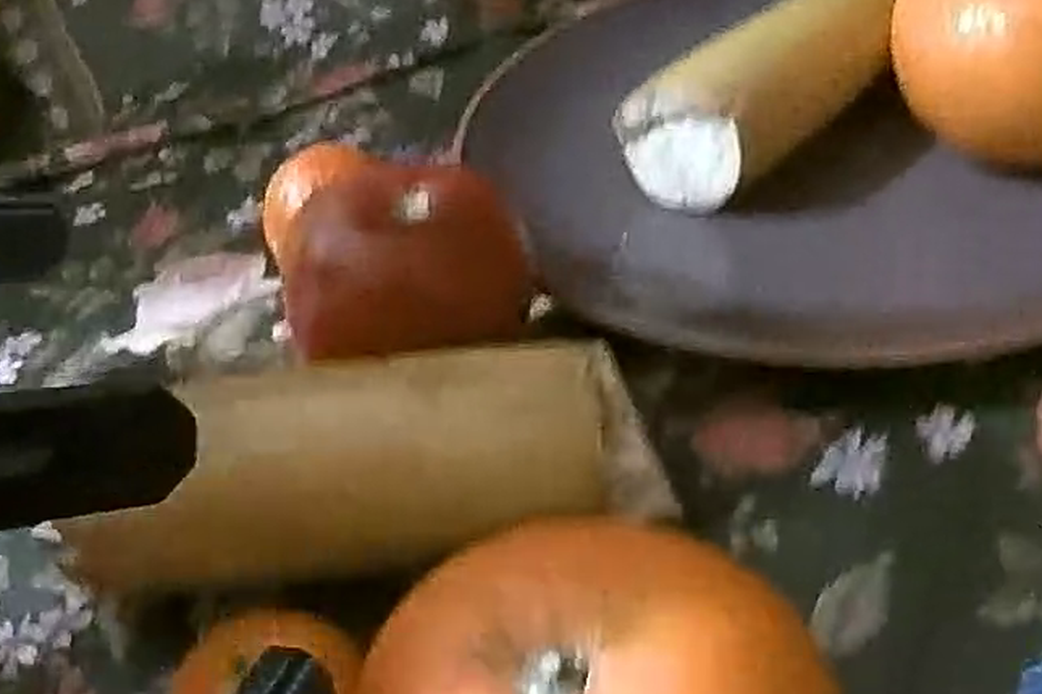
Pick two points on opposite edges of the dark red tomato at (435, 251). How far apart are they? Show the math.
True size: about 4.6 cm
Endpoints: (282, 270), (524, 241)
Size in the image = sqrt((524 - 282)^2 + (270 - 241)^2) = 244 px
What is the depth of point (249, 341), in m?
0.230
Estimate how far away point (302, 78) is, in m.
0.328
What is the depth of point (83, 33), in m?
0.354
